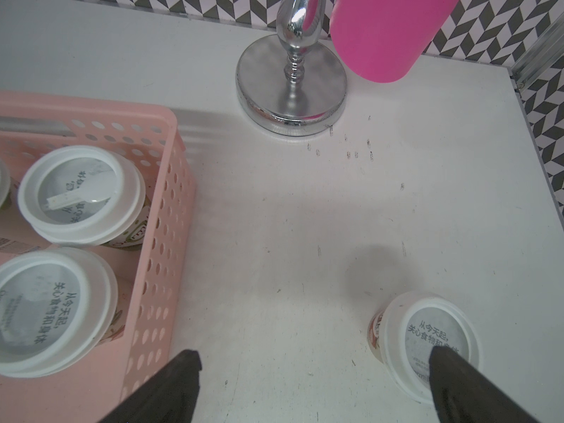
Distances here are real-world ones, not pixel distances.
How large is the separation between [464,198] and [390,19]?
0.237 metres

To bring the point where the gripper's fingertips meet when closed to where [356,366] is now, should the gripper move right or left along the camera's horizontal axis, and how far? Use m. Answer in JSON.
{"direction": "right", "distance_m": 0.061}

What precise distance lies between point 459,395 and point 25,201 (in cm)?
25.8

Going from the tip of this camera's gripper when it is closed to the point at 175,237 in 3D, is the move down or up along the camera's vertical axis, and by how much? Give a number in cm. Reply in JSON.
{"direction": "up", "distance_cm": 3.3}

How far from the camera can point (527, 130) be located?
0.355m

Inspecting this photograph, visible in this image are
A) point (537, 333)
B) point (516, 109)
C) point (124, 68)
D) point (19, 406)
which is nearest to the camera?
point (19, 406)

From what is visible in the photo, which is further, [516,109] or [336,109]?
[516,109]

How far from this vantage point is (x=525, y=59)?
1.316 feet

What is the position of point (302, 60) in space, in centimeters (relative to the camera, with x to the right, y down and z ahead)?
(2.8, -17.5, 30.0)

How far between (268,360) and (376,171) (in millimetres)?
238

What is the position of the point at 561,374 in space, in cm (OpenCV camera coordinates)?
(30.0, 16.4, 22.7)

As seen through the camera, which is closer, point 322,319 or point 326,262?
point 322,319

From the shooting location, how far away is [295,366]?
0.215 meters

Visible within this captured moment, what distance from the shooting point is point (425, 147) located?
1.055ft

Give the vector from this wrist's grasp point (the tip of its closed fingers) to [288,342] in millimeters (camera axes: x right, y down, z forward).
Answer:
(-4, 63, 130)

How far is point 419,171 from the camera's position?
0.306 m

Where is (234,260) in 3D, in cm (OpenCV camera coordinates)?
(-4.8, 4.8, 24.5)

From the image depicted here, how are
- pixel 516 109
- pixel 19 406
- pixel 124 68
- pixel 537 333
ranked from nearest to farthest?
pixel 19 406
pixel 537 333
pixel 124 68
pixel 516 109

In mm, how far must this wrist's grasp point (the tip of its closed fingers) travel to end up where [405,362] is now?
105

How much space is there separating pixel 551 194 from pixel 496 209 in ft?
0.352

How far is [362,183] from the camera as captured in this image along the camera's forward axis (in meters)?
0.292

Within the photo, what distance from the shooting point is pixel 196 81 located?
0.331 m

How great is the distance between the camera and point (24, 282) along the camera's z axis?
15.9 centimetres

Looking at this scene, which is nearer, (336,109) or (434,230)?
(434,230)

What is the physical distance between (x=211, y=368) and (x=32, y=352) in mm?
118

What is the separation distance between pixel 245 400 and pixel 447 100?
0.458 meters

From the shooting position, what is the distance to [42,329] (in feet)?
0.501
